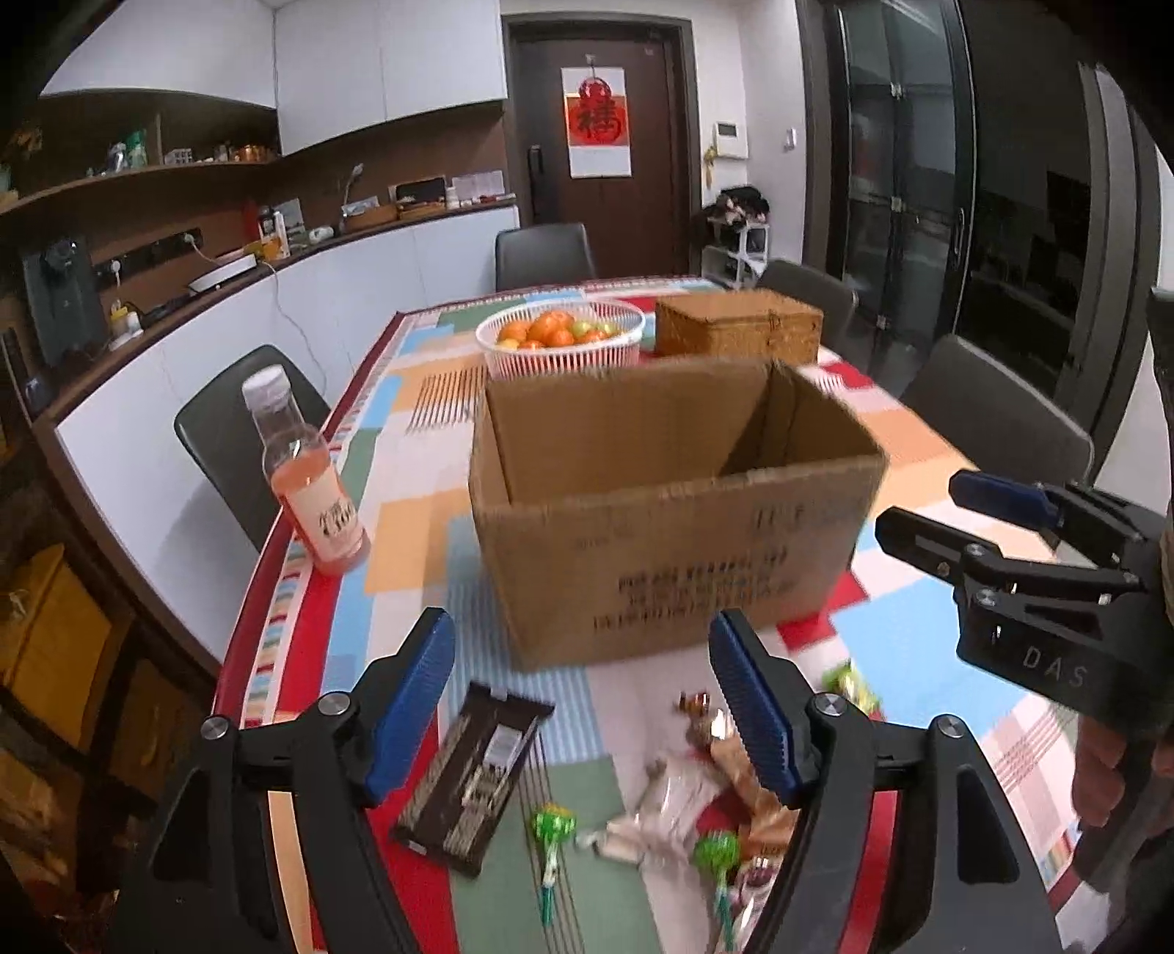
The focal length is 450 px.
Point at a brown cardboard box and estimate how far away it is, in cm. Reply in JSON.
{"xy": [661, 507], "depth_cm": 20.8}
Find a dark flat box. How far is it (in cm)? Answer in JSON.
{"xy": [474, 778], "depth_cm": 22.5}
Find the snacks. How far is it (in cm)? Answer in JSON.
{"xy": [668, 803], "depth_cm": 19.9}
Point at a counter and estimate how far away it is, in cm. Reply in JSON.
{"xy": [410, 216], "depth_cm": 161.8}
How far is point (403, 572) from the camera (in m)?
0.379
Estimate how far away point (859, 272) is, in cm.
148.0
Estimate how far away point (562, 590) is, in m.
0.237
